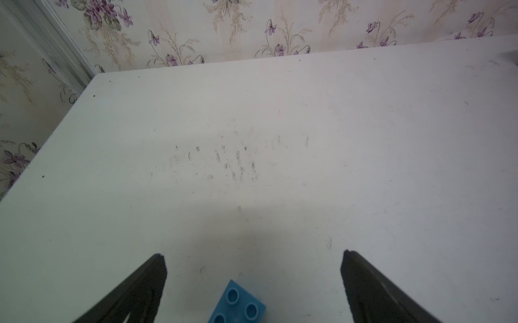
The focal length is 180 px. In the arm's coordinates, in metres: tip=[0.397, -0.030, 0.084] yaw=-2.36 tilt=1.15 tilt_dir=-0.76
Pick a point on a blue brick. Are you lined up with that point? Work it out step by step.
Blue brick: at (238, 307)
Going straight down, the gripper lands at: (262, 282)
Error right in the image ≈ -0.016 m
Error up in the image ≈ -0.016 m
Image right, in the arm's axes = (cos(yaw), sin(yaw)) = (cos(-2.36), sin(-2.36)) = (-0.710, -0.704)
Image up, in the arm's axes = (-sin(yaw), cos(yaw)) = (0.704, -0.710)
Move = error right × image right + error up × image up = -0.016 × (-0.710, -0.704) + (-0.016) × (0.704, -0.710) = (0.000, 0.023) m
New position = tip + move = (0.397, -0.030) + (0.000, 0.023) = (0.397, -0.007) m
Distance to move = √(0.000² + 0.023²) = 0.023 m
Lined up (within 0.02 m)? 0.023 ≥ 0.02, so no
